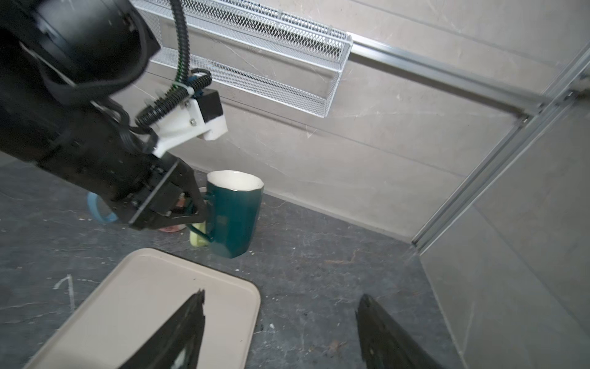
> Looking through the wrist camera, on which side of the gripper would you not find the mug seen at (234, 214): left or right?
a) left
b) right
b
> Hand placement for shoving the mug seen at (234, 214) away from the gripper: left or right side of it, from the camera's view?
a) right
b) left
a
